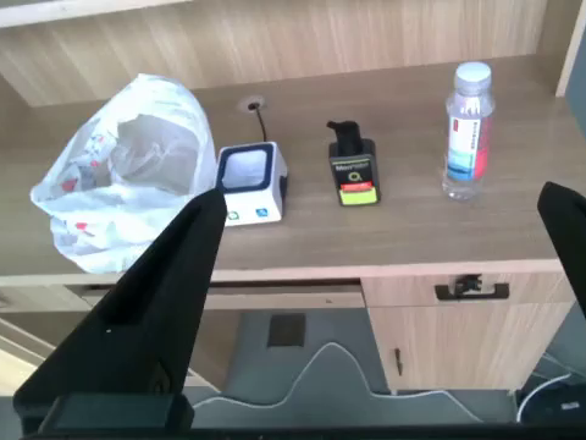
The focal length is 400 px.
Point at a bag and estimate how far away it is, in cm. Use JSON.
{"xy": [134, 165], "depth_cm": 70.6}
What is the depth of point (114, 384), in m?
0.065
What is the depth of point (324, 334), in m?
1.200
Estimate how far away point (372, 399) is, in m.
1.085
